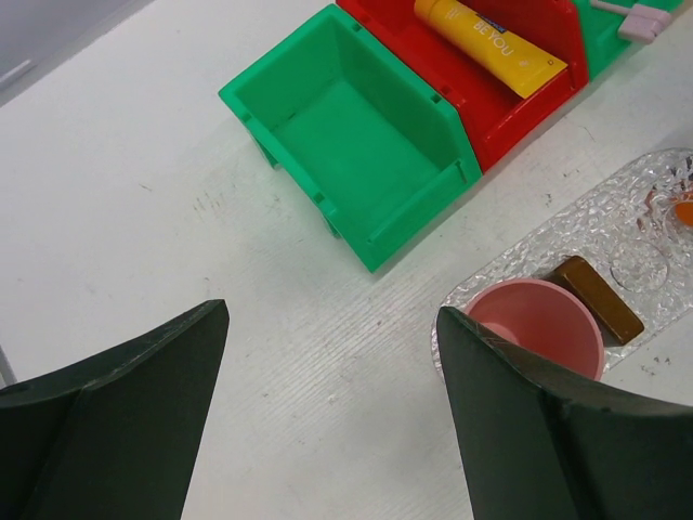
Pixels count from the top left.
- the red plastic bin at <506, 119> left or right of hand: right
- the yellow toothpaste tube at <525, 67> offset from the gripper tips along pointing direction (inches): 10
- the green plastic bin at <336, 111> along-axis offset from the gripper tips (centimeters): 28
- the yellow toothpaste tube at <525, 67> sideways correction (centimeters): right: 15
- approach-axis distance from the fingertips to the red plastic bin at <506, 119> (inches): 9
